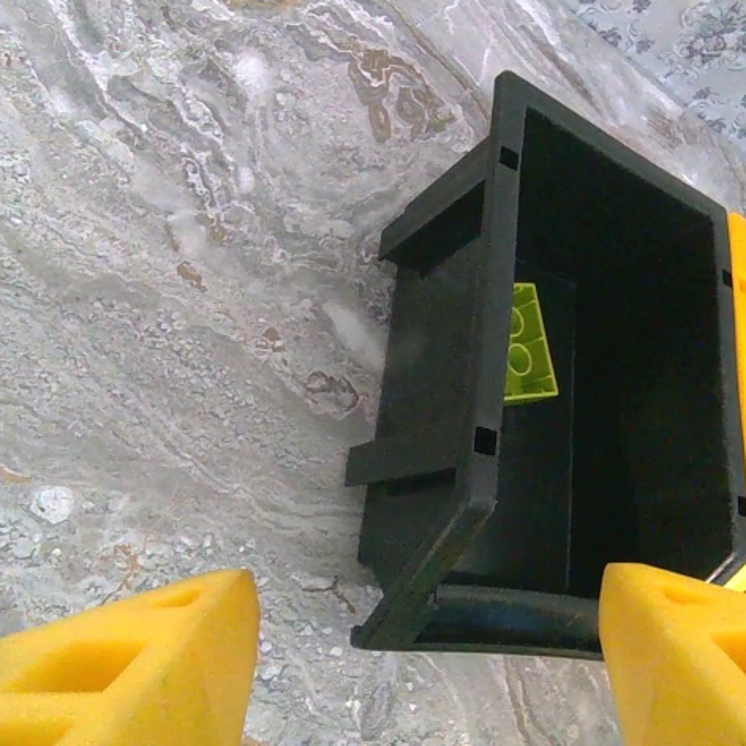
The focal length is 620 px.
Query: I want to add a text label beside the lime green plastic toy brick located at (530, 381) on its side away from the gripper. Should it go to the right or left of the lime green plastic toy brick located at (530, 381)?
Result: right
Query: If the photo were flipped horizontally, which side would the lime green plastic toy brick located at (530, 381) be on, right or left?
Result: left
